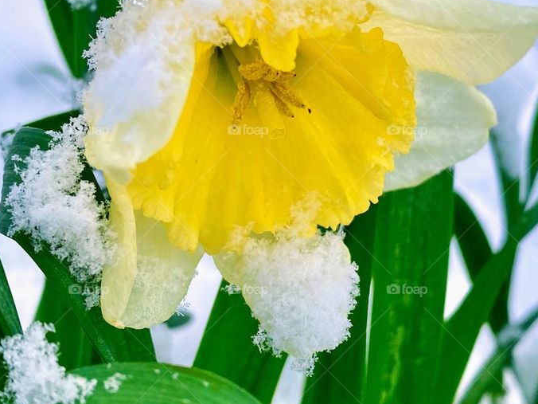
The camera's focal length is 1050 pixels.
- For this image, determine the depth of the yellow flower center at column 274, row 145. (Unit: cm) Roughly is fine.
- 18 cm
- I'm curious how long the yellow flower center at column 274, row 145 is. (Unit: cm) Roughly is fine.
- 5 cm
- What depth does the camera see the daffodil flower at column 268, row 68 at? (Unit: cm) Roughly is fine.
- 17 cm
